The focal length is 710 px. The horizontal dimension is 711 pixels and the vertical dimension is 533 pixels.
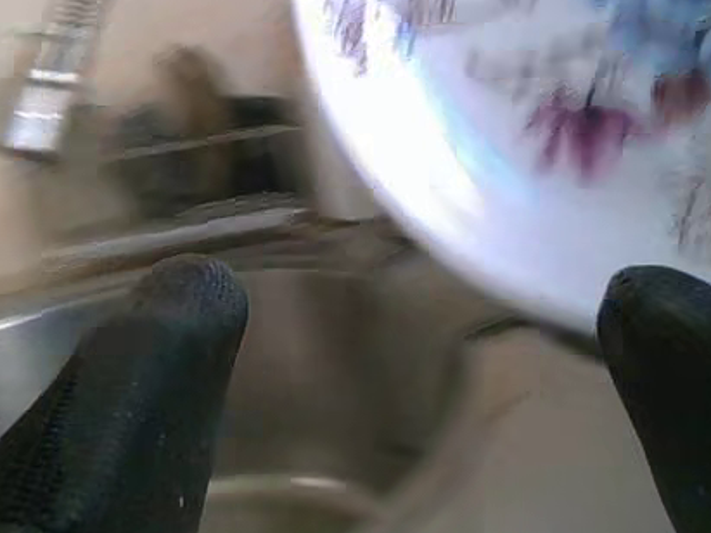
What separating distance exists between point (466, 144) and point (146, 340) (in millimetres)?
141

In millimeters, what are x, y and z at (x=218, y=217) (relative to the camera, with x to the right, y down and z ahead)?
(-102, -37, 531)

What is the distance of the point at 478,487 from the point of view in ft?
0.655

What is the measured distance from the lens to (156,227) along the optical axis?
530 millimetres

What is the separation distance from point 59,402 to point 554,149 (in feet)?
0.492

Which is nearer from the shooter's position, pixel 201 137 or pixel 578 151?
pixel 578 151

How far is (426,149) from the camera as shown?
20.1 cm

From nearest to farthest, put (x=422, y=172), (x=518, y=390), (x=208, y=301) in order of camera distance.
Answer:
(x=208, y=301) < (x=422, y=172) < (x=518, y=390)

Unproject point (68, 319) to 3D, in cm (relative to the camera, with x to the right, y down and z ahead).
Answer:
(-20.0, 3.6, 50.1)

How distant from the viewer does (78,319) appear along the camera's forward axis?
50.3 centimetres

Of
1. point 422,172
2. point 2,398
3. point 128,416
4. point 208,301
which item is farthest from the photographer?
point 2,398

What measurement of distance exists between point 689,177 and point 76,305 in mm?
440

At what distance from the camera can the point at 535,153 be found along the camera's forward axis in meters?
0.189

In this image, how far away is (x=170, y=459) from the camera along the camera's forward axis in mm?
74

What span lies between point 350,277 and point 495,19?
27.7 centimetres

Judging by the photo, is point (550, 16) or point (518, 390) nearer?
point (550, 16)

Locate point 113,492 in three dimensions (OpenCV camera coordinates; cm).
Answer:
(-2.1, 1.9, 6.3)

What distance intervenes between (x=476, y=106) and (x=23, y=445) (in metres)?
0.161

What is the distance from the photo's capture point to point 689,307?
8.3cm

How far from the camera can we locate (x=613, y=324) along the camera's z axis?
9.8 centimetres

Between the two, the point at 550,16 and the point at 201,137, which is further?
the point at 201,137

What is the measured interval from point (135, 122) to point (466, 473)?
1.327 feet

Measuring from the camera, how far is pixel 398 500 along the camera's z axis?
20.4 centimetres
